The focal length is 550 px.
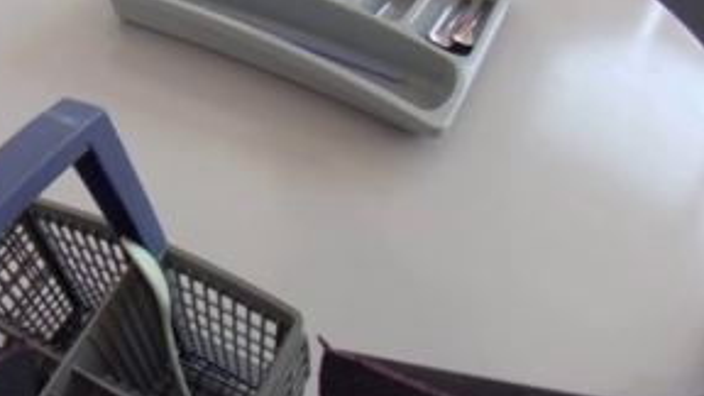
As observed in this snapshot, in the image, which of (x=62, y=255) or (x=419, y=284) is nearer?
(x=62, y=255)

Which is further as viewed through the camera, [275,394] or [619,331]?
[619,331]

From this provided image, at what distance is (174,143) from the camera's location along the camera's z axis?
1.344 feet

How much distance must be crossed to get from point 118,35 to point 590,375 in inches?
19.57

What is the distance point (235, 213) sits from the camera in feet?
1.236

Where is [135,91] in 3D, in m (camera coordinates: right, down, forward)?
(-0.181, -0.093, 0.441)

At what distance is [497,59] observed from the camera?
0.520 m

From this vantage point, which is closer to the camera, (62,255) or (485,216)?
(62,255)

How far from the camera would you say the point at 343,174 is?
0.409 meters

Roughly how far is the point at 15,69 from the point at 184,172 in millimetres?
227

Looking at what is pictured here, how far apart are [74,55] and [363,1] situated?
0.275 meters

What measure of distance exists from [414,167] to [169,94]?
0.210m

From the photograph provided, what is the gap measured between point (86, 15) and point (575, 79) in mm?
504

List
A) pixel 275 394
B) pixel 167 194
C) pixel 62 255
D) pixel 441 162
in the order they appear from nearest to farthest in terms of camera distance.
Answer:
pixel 275 394 → pixel 62 255 → pixel 167 194 → pixel 441 162

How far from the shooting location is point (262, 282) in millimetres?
347

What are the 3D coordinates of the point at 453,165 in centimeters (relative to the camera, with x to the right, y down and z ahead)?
(8.0, -2.5, 42.9)

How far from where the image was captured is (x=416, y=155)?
0.430 m

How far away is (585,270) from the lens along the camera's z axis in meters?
0.387

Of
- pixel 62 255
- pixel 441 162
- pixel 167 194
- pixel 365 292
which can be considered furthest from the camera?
pixel 441 162

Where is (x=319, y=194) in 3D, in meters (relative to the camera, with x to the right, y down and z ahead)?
(-0.023, -0.003, 0.396)

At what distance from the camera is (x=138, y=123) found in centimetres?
41.9

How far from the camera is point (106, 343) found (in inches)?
8.10

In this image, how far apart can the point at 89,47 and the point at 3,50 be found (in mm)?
98
